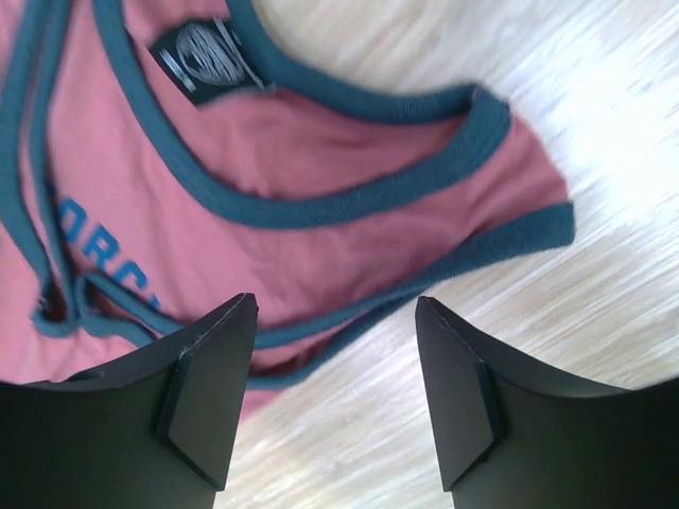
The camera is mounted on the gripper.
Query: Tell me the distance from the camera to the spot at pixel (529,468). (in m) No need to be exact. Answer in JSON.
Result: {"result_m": 0.06}
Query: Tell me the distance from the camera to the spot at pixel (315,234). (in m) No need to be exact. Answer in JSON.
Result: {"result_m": 0.21}
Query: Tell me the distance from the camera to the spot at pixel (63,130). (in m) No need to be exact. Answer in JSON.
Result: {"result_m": 0.23}
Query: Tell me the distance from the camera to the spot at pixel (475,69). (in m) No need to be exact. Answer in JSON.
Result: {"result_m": 0.17}
